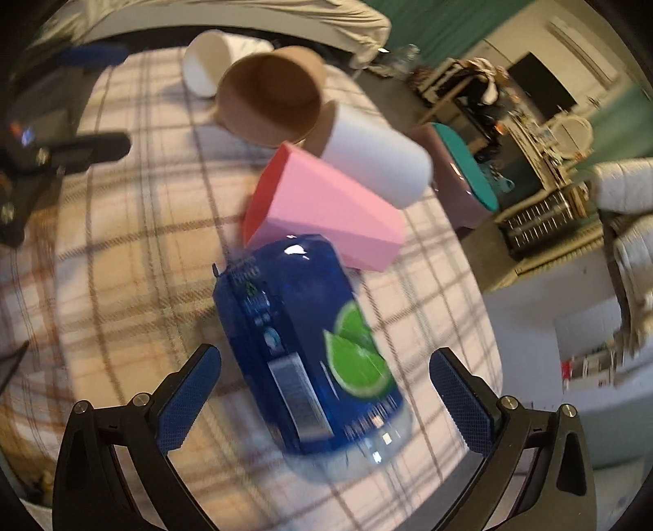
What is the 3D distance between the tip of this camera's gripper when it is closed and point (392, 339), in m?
0.080

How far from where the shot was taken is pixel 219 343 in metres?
0.131

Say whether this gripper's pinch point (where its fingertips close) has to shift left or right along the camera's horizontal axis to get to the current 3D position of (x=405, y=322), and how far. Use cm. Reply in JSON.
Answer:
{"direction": "right", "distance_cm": 6.5}

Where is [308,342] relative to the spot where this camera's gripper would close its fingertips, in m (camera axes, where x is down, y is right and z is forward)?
(-0.011, -0.008, -0.039)

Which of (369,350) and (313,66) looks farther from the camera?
(313,66)

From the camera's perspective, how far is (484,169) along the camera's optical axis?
1.353 m

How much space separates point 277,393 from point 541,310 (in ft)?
3.695

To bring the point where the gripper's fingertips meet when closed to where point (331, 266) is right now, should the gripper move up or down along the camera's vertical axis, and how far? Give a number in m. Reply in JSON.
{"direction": "up", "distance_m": 0.040}

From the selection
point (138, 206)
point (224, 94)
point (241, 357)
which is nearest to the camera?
point (241, 357)

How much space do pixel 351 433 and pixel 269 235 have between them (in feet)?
0.326

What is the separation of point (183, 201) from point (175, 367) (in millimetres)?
107

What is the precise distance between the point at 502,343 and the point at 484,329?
94.8 centimetres

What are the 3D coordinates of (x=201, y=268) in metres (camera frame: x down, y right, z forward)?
(-0.003, -0.076, 0.139)

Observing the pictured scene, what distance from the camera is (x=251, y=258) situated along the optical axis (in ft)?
0.315

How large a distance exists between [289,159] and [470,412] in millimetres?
131

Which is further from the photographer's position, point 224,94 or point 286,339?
point 224,94

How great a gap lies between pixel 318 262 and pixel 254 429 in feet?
0.339

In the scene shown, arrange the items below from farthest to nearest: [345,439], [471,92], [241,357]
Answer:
[471,92]
[241,357]
[345,439]

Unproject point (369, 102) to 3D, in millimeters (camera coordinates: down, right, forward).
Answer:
(-269, 67, 325)

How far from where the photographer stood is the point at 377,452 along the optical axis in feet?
0.269

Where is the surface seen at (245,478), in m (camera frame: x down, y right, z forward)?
(0.119, -0.048, 0.105)

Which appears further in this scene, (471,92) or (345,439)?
(471,92)

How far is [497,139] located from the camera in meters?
1.173

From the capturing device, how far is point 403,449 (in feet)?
0.519

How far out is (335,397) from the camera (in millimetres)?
86

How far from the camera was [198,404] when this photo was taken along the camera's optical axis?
8.0 centimetres

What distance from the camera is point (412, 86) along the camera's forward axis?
2109 millimetres
